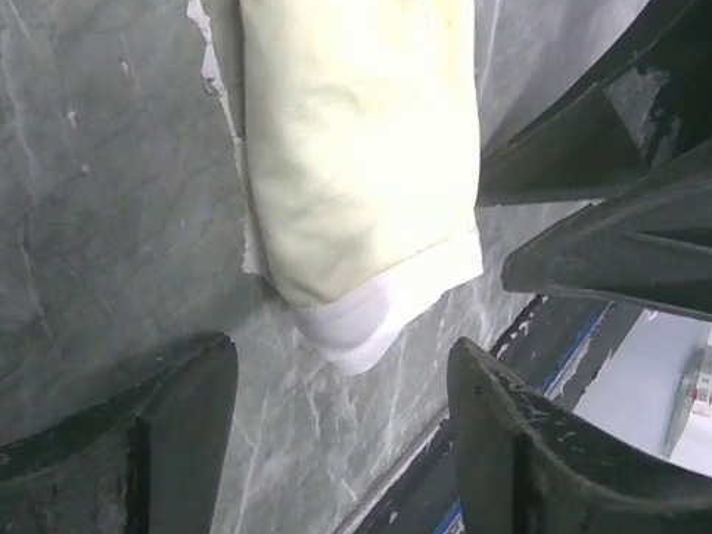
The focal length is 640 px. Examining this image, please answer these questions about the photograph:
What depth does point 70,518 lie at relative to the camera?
6.6 cm

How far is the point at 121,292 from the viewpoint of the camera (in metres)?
0.127

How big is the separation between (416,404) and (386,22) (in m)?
0.148

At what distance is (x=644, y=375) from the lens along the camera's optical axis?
56.3 centimetres

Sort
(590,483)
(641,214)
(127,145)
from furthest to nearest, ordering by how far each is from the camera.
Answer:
(641,214) > (127,145) > (590,483)

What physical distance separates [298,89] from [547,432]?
3.26 inches

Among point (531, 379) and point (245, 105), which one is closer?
point (245, 105)

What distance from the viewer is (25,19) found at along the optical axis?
10.0 centimetres

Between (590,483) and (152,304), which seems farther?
(152,304)

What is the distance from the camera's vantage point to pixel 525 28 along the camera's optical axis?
8.90 inches

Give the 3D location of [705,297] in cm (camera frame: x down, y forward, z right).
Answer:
(0.9, 18.9, 10.5)

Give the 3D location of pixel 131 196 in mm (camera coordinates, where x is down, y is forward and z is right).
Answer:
(-13, 123, -43)

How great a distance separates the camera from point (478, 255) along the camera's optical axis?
0.625 ft

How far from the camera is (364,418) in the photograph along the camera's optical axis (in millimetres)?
213

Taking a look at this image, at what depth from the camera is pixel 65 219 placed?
11.4 cm

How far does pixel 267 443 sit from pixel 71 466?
106mm

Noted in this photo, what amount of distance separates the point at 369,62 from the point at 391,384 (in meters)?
0.120

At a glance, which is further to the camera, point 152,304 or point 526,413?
point 152,304

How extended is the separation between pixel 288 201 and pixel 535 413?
0.238 feet

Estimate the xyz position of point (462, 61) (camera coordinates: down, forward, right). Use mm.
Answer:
(-51, 158, 27)

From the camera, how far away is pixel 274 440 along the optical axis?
0.178 m

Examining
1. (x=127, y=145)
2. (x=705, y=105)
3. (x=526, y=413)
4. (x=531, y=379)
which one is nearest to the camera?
(x=526, y=413)

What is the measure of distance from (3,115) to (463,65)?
4.13 inches
